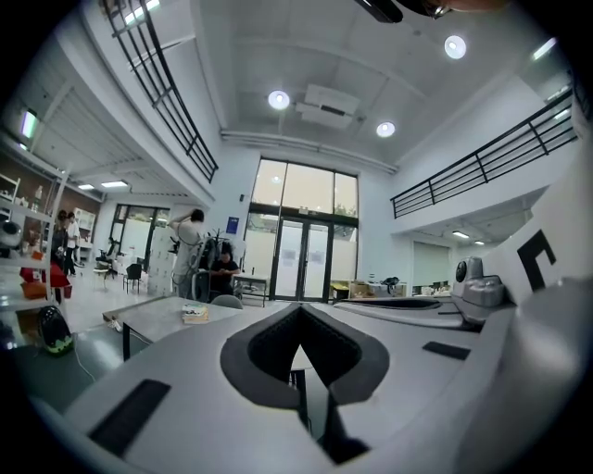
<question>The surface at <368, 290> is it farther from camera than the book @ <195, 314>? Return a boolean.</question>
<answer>true</answer>
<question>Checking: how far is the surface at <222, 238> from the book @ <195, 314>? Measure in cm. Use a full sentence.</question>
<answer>The Euclidean distance from the surface at <222, 238> to the book @ <195, 314> measures 279.2 centimeters.</answer>
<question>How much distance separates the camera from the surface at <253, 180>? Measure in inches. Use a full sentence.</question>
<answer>The surface at <253, 180> is at a depth of 146.0 inches.</answer>
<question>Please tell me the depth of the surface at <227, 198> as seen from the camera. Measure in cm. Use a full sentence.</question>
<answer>Measured from the camera, the surface at <227, 198> is 345.7 centimeters away.</answer>
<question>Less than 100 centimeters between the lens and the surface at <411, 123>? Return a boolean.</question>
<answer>false</answer>
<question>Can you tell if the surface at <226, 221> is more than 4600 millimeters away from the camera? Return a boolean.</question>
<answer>false</answer>
